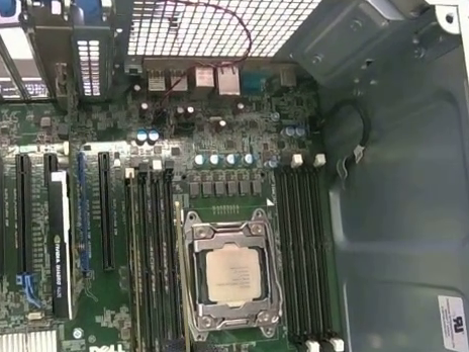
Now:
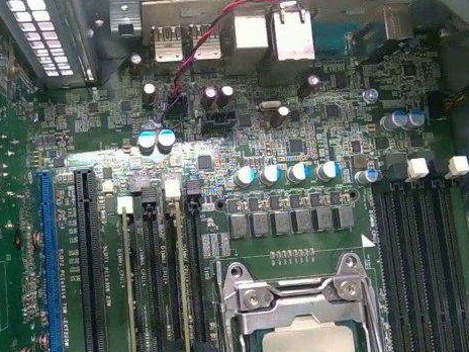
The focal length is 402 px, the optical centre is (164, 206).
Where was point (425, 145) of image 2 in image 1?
[306, 147]
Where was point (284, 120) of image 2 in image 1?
[223, 129]
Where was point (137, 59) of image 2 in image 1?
[138, 87]
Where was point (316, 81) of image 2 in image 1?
[242, 106]
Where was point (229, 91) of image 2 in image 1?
[191, 110]
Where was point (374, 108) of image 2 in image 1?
[277, 124]
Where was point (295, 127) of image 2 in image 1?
[230, 133]
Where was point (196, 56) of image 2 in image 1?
[173, 89]
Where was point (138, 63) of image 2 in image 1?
[138, 90]
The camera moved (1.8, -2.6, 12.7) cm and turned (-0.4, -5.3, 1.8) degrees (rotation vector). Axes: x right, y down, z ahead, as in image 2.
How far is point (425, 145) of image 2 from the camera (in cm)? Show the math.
In image 1: (306, 147)
Lens distortion: small
Without the rotation = (306, 147) rotated by (0.4, 5.3, -1.8) degrees = (347, 137)
Shift in x = 347 - 425 = -78 px
Pixels from centre = 347 - 164 = 183 px
Depth = (focal length · move right - pixels from centre · move ahead) / shift = (402 · 1.8 - 183 · 12.7) / (-78) = (723.6 - 2324.1) / (-78) = -1600.5 / (-78) = 20.5 cm
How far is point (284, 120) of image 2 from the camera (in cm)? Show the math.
In image 1: (223, 129)
Lens distortion: small
Without the rotation = (223, 129) rotated by (0.4, 5.3, -1.8) degrees = (259, 122)
Shift in x = 259 - 284 = -25 px
Pixels from centre = 259 - 164 = 95 px
Depth = (focal length · move right - pixels from centre · move ahead) / shift = (402 · 1.8 - 95 · 12.7) / (-25) = (723.6 - 1206.5) / (-25) = -482.9 / (-25) = 19.3 cm
